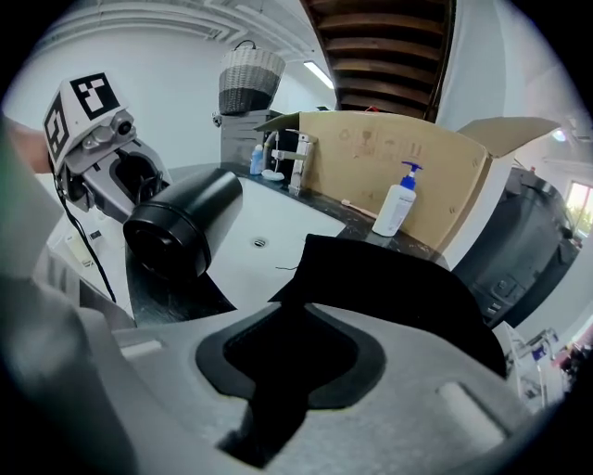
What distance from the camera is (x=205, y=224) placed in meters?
0.107

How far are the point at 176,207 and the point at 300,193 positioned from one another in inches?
14.65

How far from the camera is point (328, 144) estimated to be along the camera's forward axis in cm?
36.2

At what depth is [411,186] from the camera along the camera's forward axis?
9.08 inches

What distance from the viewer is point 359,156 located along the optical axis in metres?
0.324

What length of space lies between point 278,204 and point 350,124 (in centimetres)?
28.5

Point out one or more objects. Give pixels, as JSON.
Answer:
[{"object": "cloth bag", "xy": [389, 288]}]

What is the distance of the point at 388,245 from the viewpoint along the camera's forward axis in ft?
0.880

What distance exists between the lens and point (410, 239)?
1.015 feet

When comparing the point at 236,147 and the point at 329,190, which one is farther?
the point at 236,147

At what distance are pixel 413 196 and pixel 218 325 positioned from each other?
0.365 m

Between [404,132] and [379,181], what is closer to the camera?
[404,132]

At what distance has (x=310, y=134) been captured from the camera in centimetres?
38.3

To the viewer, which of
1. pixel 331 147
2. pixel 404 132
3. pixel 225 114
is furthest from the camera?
pixel 225 114

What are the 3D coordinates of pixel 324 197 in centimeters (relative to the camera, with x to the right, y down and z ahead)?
(9.6, -11.7, 43.2)

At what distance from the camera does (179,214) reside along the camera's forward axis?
3.74 inches

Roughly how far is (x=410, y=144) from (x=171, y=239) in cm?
43.2

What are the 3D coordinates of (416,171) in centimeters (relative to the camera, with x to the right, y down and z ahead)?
(28.4, -14.6, 25.0)
